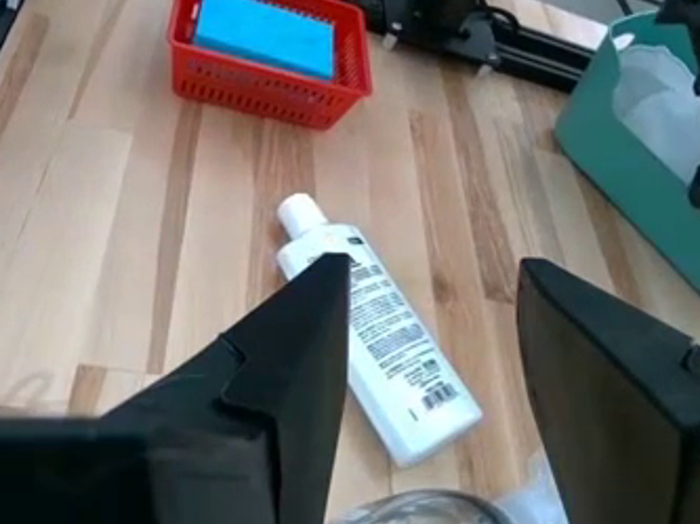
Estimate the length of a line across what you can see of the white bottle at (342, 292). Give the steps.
Real size ≈ 18.2 cm
Edges: (282, 202), (444, 445)
Size in the image = √((444 − 282)² + (445 − 202)²) = 292 px
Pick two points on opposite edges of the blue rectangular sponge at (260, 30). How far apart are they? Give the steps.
Real size ≈ 10.2 cm
Edges: (201, 14), (333, 51)
Size in the image = √((333 − 201)² + (51 − 14)²) = 137 px
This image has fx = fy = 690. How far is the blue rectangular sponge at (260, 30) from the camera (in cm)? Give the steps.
Depth = focal length × real size / size in the image = 690 × 10.2 / 137 = 51.4 cm
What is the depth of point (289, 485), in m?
0.07
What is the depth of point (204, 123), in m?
0.51
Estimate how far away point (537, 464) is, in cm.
43.0
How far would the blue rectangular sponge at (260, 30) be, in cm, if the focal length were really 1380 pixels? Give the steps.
Depth = focal length × real size / size in the image = 1380 × 10.2 / 137 = 102.7 cm
